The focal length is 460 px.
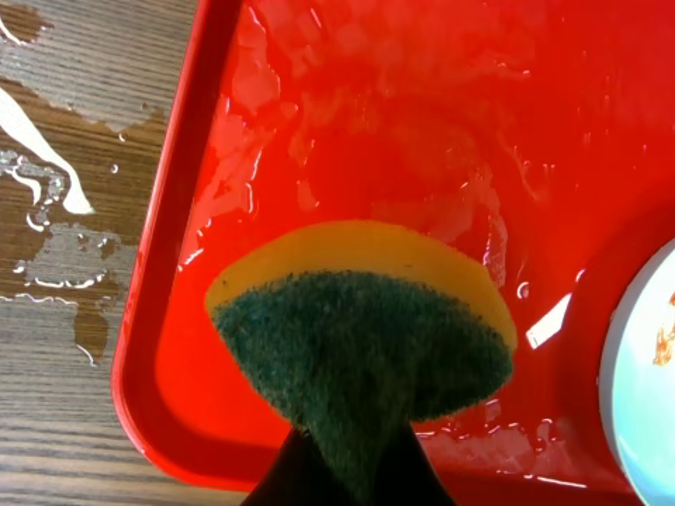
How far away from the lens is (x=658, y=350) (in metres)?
0.241

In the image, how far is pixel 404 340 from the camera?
0.219 ft

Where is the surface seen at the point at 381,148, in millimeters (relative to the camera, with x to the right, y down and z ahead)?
(21, -48, 210)

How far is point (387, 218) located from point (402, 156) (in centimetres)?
3.0

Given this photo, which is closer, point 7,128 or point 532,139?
point 7,128

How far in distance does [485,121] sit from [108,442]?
22.5 cm

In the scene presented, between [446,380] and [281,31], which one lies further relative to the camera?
[281,31]

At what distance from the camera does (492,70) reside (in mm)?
216

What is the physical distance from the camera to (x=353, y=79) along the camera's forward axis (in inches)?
8.08

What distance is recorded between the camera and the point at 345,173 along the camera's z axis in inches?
8.16

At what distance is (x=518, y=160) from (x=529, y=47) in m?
0.056

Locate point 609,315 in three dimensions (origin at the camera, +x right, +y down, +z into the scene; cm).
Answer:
(14.6, 3.4, 23.8)

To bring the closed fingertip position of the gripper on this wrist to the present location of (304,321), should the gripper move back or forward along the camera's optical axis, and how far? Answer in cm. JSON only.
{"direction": "back", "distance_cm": 2.9}

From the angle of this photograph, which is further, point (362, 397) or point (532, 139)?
point (532, 139)

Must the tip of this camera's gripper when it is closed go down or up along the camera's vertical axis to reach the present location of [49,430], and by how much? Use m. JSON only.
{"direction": "down", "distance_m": 0.041}

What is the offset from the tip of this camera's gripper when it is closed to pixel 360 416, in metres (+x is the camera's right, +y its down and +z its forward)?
(0.000, -0.011, -0.032)

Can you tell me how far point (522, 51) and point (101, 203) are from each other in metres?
0.205

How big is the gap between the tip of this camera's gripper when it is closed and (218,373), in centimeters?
12.3

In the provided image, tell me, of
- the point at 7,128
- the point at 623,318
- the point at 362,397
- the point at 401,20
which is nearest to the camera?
the point at 362,397

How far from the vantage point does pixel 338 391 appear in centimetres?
6.4

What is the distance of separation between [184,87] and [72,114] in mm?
50

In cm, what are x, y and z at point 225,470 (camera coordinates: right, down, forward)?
(-4.8, 9.3, 19.7)

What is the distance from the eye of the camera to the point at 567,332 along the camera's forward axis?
9.19 inches

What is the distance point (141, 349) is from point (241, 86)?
118 millimetres

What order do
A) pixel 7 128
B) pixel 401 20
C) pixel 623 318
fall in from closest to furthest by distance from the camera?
1. pixel 7 128
2. pixel 401 20
3. pixel 623 318

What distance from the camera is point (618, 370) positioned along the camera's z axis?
0.228 meters

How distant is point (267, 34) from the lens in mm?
198
